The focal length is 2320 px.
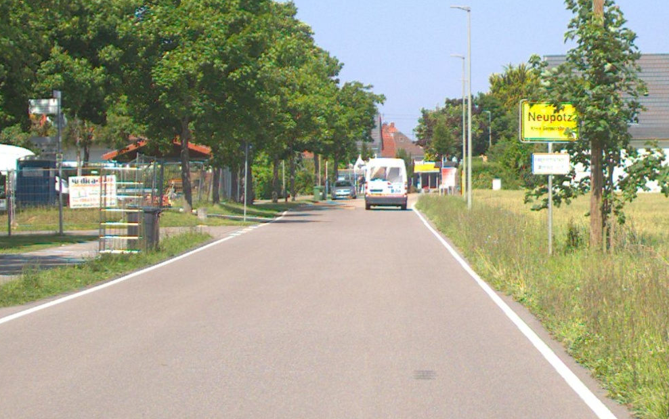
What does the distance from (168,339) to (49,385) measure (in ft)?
16.0

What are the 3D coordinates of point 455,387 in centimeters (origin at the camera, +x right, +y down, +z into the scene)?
(92, 134, 1756)

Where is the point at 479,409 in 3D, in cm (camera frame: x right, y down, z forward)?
(99, 136, 1585)

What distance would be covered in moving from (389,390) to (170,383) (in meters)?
1.70

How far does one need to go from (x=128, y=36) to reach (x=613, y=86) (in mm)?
43486

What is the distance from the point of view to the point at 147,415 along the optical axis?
15407 millimetres

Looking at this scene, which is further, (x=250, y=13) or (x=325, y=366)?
(x=250, y=13)

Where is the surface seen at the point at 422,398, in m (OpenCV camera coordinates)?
(0.63, 1.35, 16.77)

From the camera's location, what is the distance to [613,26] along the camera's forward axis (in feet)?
122

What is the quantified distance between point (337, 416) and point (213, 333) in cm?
819

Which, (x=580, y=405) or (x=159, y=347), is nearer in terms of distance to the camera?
(x=580, y=405)

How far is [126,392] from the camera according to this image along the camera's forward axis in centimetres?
1718

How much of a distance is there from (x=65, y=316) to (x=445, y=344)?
19.1 feet

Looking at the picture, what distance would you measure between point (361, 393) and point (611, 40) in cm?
2074

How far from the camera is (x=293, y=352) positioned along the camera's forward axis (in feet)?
68.4

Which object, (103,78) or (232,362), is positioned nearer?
(232,362)

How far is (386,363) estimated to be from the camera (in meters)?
19.7

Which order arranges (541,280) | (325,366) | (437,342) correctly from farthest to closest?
(541,280) > (437,342) > (325,366)

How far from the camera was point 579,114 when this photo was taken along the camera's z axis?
123 feet

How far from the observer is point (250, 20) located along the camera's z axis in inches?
3123

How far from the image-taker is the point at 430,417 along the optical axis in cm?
1530

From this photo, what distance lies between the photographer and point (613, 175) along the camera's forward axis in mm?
37298

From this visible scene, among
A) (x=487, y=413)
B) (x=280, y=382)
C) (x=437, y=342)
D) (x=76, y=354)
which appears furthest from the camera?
(x=437, y=342)
